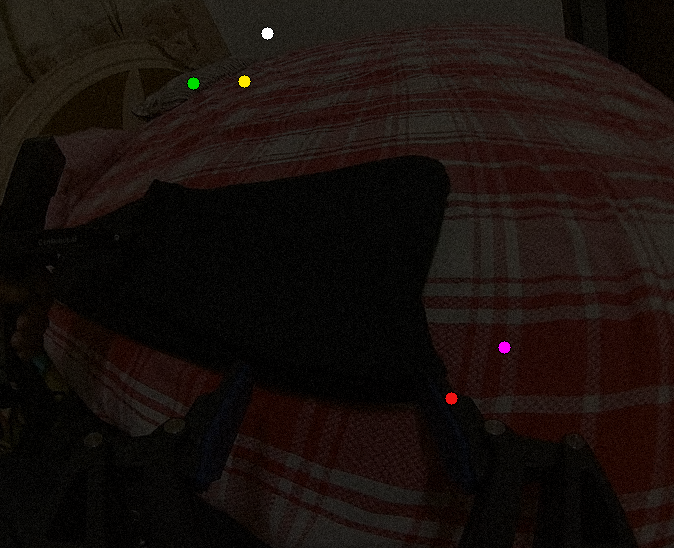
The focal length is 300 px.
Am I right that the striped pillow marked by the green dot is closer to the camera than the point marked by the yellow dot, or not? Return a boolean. false
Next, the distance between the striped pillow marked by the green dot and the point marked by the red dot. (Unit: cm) Estimated: 147.8 cm.
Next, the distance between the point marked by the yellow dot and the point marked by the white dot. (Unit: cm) They're about 123.7 cm apart.
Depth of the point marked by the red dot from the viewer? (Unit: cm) It's roughly 8.5 cm from the lens.
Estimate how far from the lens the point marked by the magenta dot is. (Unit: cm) Roughly 10.8 cm from the viewpoint.
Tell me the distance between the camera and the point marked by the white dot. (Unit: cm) Looks like 153.4 cm.
